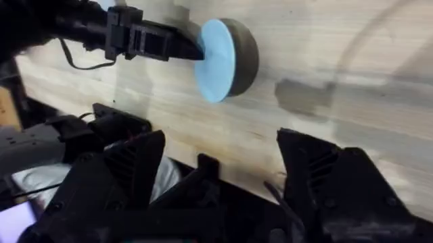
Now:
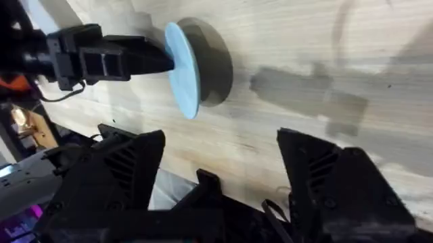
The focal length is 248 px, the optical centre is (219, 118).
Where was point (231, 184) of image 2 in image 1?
[231, 169]
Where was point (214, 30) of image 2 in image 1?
[249, 33]
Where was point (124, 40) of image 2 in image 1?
[164, 26]
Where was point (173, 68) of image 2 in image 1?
[203, 59]
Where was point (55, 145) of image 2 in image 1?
[16, 123]
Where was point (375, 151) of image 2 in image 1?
[362, 143]
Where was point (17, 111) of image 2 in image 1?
out of view
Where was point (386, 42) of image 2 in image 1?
[384, 63]
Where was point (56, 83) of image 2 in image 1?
[51, 56]
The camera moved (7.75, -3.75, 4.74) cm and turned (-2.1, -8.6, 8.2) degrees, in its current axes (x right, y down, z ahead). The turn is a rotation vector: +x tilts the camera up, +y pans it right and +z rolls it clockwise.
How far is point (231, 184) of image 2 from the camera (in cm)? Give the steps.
Match in image 1: (231, 169)
Lens distortion: small
Without the rotation = (231, 169) rotated by (2.1, 8.6, -8.2) degrees = (275, 156)
Parallax in x = 275 - 231 = 44 px
Pixels from centre = 275 - 219 = 56 px
Depth = (focal length × move right - pixels from centre × move ahead) / parallax = (248 × 7.75 - 56 × 4.74) / 44 = (1922 - 265.44) / 44 = 1656.56 / 44 = 37.6 cm
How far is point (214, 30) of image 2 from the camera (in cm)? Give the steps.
Match in image 1: (249, 33)
Lens distortion: small
Without the rotation = (249, 33) rotated by (2.1, 8.6, -8.2) degrees = (275, 14)
Parallax in x = 275 - 214 = 61 px
Pixels from centre = 275 - 219 = 56 px
Depth = (focal length × move right - pixels from centre × move ahead) / parallax = (248 × 7.75 - 56 × 4.74) / 61 = (1922 - 265.44) / 61 = 1656.56 / 61 = 27.2 cm
